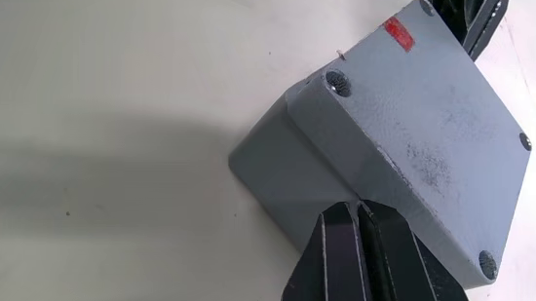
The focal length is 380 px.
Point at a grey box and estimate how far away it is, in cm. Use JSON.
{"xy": [421, 139], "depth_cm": 10.5}
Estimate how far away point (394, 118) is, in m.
0.101
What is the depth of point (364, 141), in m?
0.094
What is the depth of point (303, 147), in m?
0.104
